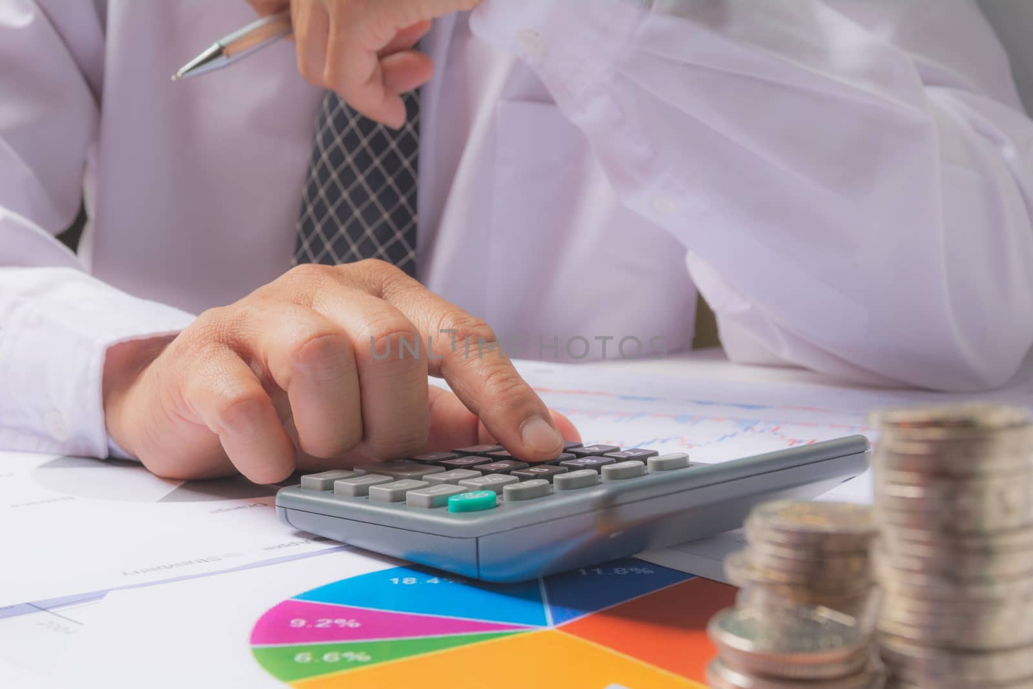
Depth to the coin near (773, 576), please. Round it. Roughly 9 inches
